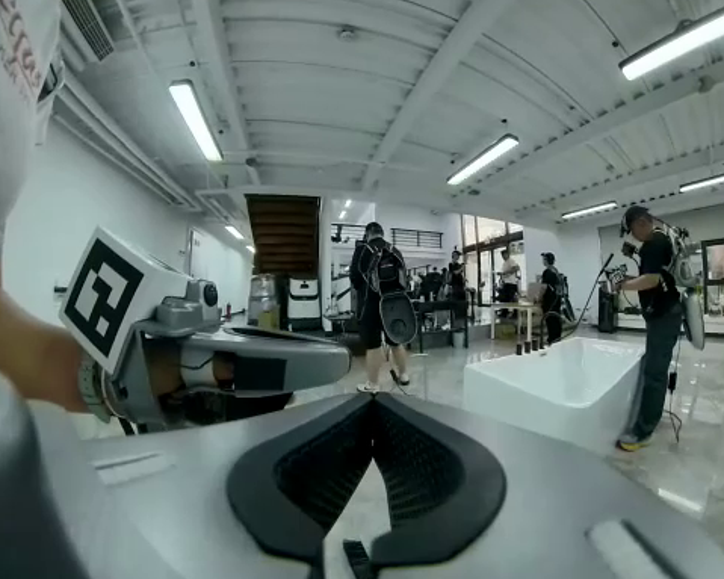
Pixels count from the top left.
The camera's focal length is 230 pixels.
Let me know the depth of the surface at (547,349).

4 feet

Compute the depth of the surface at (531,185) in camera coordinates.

10 feet

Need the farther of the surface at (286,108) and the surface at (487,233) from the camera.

the surface at (487,233)

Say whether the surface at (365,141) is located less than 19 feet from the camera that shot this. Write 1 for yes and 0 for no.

1

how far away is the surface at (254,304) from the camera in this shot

12 feet

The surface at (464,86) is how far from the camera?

5 feet

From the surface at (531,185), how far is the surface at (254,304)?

17 feet

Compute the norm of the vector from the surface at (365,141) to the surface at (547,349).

9 feet

